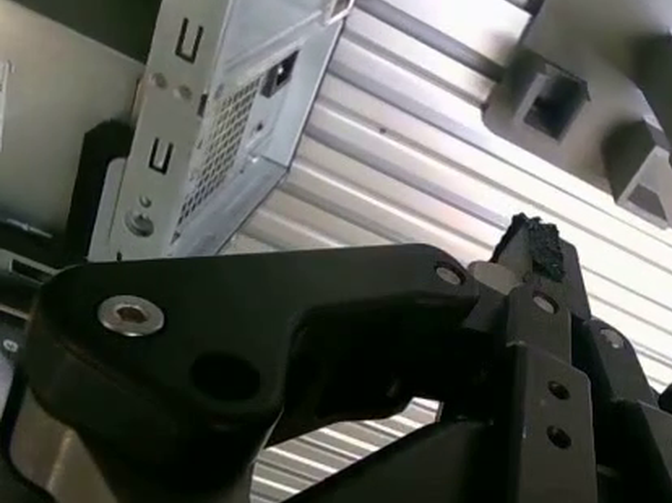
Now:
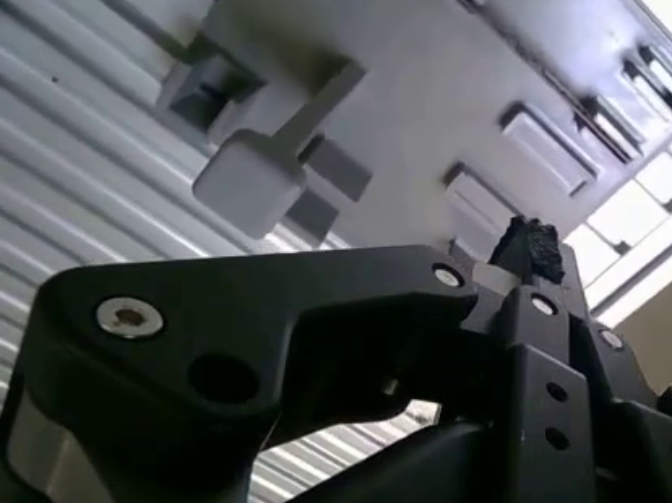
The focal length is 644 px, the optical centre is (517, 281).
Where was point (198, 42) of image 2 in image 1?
[521, 58]
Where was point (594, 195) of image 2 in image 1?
out of view
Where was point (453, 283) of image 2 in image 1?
on the gripper
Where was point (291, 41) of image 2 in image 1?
[611, 33]
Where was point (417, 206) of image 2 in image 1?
out of view
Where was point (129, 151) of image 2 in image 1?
[450, 184]
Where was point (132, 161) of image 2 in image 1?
[453, 193]
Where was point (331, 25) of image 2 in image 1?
[651, 6]
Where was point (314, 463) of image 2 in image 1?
hidden
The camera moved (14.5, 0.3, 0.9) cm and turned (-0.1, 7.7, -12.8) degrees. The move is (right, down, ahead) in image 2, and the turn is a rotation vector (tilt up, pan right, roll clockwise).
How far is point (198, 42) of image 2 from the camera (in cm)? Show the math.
Match in image 1: (521, 58)
Lens distortion: small
With the camera's turn undone = (521, 58) rotated by (0.1, -7.7, 12.8) degrees = (485, 53)
Disparity in x = 485 - 198 = 287 px
Pixels from centre = 485 - 517 = -32 px
Depth = (focal length × move right - pixels from centre × move ahead) / disparity = (644 × 14.5 - (-32) × 0.9) / 287 = (9338 - (-28.8)) / 287 = 9366.8 / 287 = 32.6 cm
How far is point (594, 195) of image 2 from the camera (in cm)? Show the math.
Match in image 1: out of view, so can't triangulate
Estimated depth ≈ 36.3 cm
